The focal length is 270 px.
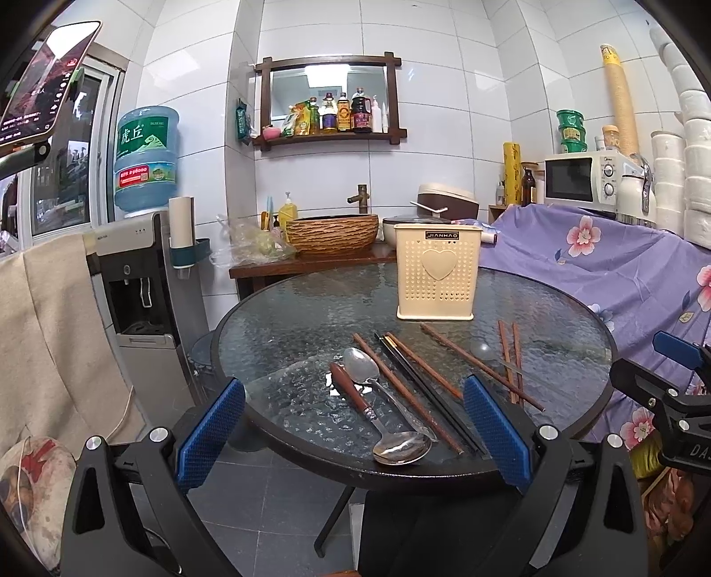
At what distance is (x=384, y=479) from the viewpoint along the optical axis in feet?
0.591

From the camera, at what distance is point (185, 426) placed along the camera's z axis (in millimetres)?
69

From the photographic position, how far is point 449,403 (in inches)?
10.08

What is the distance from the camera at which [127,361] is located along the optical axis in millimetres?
781

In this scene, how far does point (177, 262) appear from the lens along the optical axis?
2.494 feet

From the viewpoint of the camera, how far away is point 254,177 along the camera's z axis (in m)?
1.238

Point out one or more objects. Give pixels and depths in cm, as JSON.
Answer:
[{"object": "wooden-handled utensil", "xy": [350, 391], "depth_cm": 27.5}, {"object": "basket-style basin", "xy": [333, 233], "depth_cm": 96.9}, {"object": "metal spoon", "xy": [400, 446], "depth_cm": 18.9}]

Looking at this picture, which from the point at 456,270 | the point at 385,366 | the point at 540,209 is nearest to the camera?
the point at 385,366

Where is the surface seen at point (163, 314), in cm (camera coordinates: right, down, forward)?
(-65.1, 5.2, 76.1)

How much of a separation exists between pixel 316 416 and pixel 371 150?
1.349 m

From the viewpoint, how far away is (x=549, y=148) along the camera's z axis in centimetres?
96.7

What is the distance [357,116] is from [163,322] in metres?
1.207

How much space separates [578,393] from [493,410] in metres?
0.269

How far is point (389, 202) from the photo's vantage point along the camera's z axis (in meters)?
1.359

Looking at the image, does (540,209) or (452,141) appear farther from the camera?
(452,141)

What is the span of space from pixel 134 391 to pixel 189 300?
1.626ft

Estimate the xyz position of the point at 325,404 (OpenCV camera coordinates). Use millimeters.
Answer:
(-31, 111, 271)

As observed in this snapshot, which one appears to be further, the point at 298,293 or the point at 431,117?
the point at 431,117
